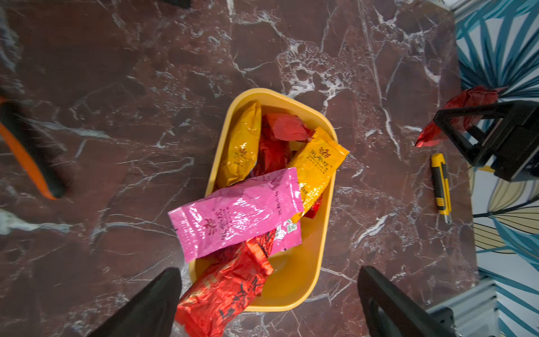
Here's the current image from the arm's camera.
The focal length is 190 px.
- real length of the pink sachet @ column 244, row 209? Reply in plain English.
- The actual length of the pink sachet @ column 244, row 209 is close to 0.136 m.
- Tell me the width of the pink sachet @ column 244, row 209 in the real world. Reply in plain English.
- The physical width of the pink sachet @ column 244, row 209 comes out to 0.055 m.
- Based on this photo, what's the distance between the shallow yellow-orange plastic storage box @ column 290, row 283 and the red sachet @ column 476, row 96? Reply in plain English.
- Straight-line distance, the shallow yellow-orange plastic storage box @ column 290, row 283 to the red sachet @ column 476, row 96: 0.330 m.
